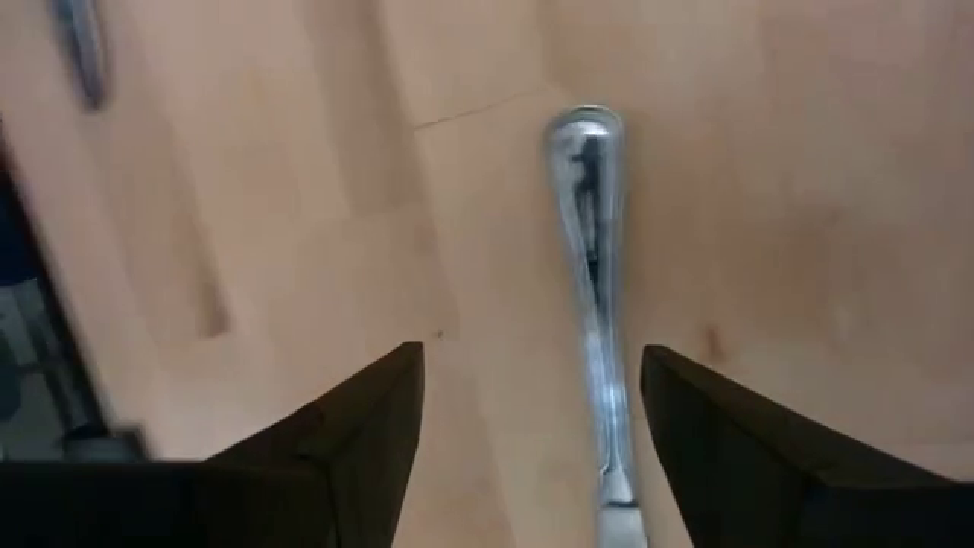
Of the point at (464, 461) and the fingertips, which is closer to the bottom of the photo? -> The point at (464, 461) is closer to the bottom edge than the fingertips.
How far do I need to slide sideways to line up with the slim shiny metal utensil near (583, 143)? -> Compared with the fingertips, the slim shiny metal utensil near (583, 143) sits off to the side by 0.014 m to the right.
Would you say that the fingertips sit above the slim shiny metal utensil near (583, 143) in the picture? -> No.
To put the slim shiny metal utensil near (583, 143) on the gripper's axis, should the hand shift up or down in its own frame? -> In gripper coordinates, pointing straight at the slim shiny metal utensil near (583, 143) requires the gripper to move up.
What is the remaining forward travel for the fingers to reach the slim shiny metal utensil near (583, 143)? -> The forward distance from the fingertips along the gripper's pointing direction to the slim shiny metal utensil near (583, 143) is 0.038 m.
